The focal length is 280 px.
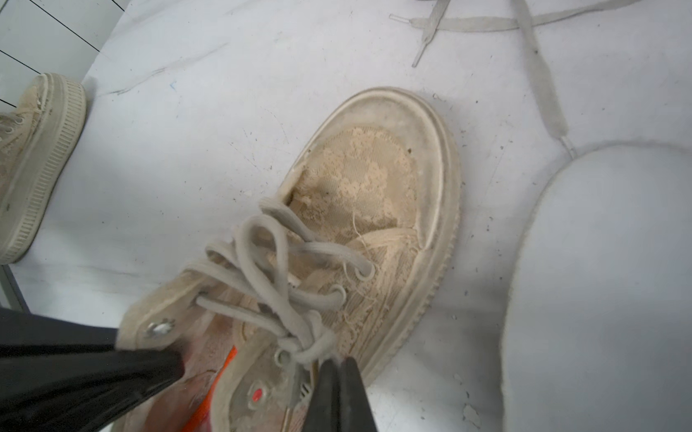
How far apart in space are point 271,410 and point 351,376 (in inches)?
1.86

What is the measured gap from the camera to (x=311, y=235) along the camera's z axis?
138 millimetres

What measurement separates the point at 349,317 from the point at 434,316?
5.3 cm

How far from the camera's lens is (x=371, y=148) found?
0.156 m

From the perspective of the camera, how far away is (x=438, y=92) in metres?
0.196

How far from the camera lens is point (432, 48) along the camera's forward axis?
20.9 cm

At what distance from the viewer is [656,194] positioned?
129 millimetres

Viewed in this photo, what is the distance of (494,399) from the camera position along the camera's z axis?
0.135 metres

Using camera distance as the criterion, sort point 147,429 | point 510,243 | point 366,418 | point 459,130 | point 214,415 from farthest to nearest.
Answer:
point 459,130 > point 510,243 > point 147,429 > point 214,415 > point 366,418

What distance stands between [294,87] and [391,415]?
0.794ft

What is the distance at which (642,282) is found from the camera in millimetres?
120

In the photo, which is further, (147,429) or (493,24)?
(493,24)

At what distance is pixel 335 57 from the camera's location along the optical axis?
0.798 ft

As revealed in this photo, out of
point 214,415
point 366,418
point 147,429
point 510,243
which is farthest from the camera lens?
point 510,243

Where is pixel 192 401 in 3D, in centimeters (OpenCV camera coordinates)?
(-7.5, 8.4, 13.3)

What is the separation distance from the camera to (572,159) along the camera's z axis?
154 millimetres

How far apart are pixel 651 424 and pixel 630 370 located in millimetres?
16

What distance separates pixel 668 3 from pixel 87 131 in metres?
0.591

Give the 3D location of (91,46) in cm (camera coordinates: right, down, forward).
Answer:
(-43.8, -27.2, 46.5)

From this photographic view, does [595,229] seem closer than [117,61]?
Yes

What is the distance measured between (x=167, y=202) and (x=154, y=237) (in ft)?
0.111

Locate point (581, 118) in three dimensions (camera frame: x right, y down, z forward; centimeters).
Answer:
(13.1, -5.1, 15.8)

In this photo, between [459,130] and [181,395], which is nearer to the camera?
[181,395]
